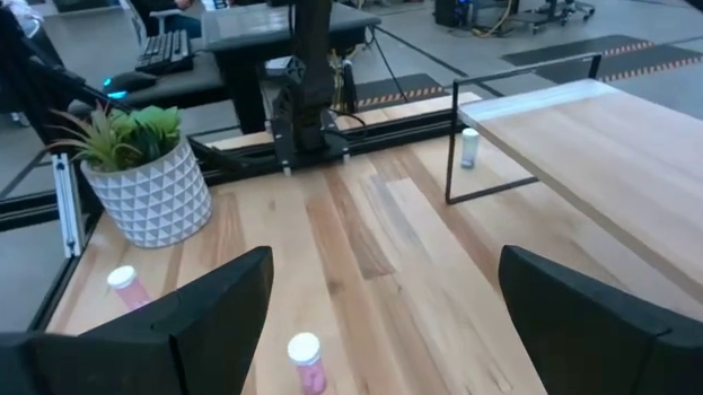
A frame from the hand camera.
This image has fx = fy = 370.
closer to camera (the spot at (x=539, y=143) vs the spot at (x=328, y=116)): The spot at (x=539, y=143).
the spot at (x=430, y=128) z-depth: 694 millimeters.
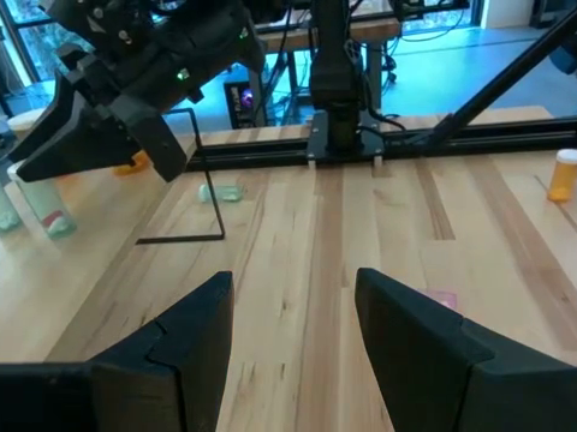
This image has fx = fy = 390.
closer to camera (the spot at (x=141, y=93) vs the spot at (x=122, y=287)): The spot at (x=141, y=93).
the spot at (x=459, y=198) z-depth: 547 millimeters.
